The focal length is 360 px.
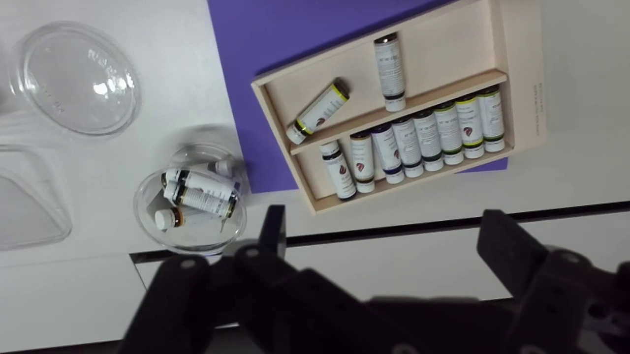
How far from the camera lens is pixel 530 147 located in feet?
1.358

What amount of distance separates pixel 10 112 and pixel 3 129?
24 mm

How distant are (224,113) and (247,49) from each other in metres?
0.076

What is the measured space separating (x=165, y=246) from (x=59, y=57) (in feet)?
0.736

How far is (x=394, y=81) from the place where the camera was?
1.220ft

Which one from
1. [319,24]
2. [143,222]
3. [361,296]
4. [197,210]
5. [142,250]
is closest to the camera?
[319,24]

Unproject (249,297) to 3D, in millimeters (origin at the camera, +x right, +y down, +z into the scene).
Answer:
(-22, 38, 116)

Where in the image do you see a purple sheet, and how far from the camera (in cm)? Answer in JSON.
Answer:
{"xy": [236, 64], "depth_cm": 38.0}

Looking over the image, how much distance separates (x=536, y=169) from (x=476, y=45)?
19.8 centimetres

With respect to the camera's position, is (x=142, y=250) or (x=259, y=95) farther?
(x=142, y=250)

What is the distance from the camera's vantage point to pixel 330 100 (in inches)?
15.00

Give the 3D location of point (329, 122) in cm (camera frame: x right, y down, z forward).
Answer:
(1.4, -6.5, 41.6)

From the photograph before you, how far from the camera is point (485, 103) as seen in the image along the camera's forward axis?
1.282 ft

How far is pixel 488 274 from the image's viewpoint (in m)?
0.564

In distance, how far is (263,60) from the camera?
14.93 inches

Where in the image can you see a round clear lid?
[79,81]

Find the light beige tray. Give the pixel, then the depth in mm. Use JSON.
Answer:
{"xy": [448, 44], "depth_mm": 379}

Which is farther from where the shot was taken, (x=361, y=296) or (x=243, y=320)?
(x=361, y=296)

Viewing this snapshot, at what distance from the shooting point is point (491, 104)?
390mm

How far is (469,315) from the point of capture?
0.299 feet
